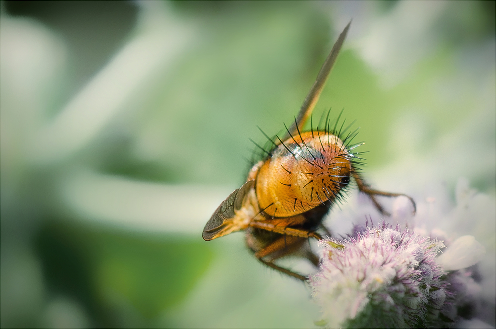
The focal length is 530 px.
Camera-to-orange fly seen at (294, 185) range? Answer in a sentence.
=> The orange fly seen at (294, 185) appears at a camera distance of 3.1 cm.
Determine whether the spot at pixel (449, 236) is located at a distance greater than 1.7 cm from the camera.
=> yes
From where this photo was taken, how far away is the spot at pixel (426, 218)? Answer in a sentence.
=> The z-distance from the camera to the spot at pixel (426, 218) is 3.5 cm.
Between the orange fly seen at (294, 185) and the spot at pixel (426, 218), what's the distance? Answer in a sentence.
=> The distance of the orange fly seen at (294, 185) from the spot at pixel (426, 218) is about 1.0 cm.
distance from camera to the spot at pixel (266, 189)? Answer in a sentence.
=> The estimated depth of the spot at pixel (266, 189) from the camera is 3.2 cm.
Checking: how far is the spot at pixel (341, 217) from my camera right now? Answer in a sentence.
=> As far as I can tell, the spot at pixel (341, 217) is 3.6 cm from the camera.
